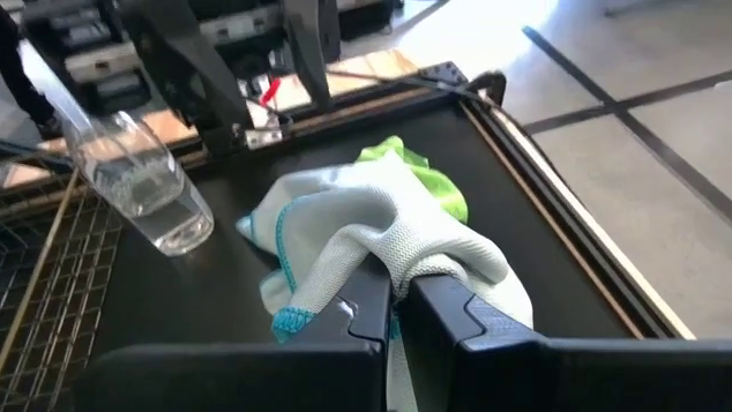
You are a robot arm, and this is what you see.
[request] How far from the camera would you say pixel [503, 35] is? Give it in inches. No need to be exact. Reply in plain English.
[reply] Pixel [503, 35] appears at a camera distance of 91 in.
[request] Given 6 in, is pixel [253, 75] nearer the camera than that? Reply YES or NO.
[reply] NO
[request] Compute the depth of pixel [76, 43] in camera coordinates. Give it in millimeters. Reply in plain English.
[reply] Pixel [76, 43] sits 177 mm from the camera.
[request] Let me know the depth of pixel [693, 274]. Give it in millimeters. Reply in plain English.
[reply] The estimated depth of pixel [693, 274] from the camera is 1227 mm.
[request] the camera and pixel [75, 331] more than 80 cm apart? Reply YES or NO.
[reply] NO
